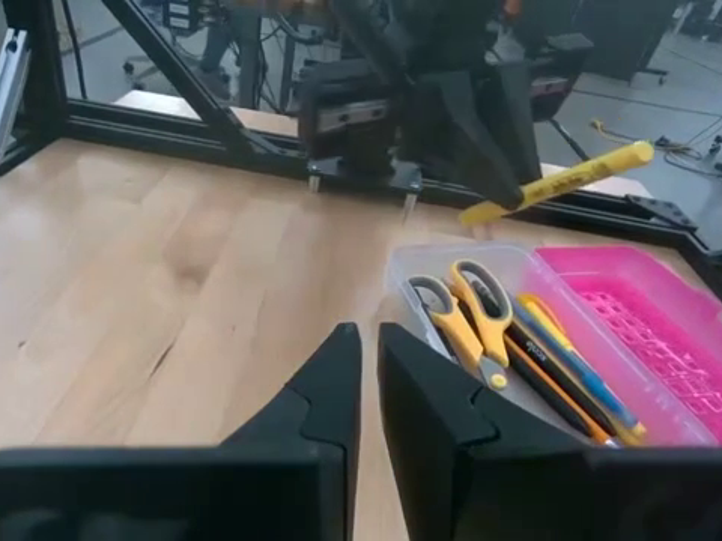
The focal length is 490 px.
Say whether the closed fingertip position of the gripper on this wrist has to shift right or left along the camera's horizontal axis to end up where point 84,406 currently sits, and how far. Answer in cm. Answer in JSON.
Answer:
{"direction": "left", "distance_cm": 16.1}

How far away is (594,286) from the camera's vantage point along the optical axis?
0.470 m

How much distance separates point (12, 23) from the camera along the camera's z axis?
451 millimetres

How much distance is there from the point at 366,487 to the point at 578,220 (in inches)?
16.39

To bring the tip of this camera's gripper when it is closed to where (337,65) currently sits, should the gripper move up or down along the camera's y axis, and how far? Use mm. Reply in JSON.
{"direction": "up", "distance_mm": 126}

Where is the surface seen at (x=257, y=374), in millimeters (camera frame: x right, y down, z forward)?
(-67, 68, 312)

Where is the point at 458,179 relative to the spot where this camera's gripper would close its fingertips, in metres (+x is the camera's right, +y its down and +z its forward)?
(0.051, -0.069, 0.171)

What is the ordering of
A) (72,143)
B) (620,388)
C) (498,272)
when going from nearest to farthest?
(620,388), (498,272), (72,143)

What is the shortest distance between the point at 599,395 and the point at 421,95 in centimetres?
23.0

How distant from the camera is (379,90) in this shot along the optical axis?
274 millimetres

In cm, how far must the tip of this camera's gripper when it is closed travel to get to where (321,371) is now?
3.2

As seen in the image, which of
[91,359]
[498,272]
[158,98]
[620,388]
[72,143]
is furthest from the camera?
[158,98]

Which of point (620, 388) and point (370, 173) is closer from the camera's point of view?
point (620, 388)

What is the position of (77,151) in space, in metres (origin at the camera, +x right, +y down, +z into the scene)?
(-0.308, -0.130, 0.505)

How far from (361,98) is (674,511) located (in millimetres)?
256

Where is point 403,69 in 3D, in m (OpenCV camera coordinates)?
(0.024, -0.114, 0.278)

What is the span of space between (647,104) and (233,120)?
4.849m

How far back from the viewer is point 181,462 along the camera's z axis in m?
0.033

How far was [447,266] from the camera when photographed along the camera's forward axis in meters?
0.406

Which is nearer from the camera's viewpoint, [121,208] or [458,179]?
[458,179]

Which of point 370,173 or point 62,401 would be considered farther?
point 370,173

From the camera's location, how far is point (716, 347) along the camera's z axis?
413 mm

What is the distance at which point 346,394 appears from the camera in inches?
2.83

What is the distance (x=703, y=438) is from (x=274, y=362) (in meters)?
0.259

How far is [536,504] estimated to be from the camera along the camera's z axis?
0.151ft

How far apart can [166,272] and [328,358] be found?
0.325 metres

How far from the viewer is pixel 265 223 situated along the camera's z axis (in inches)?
18.06
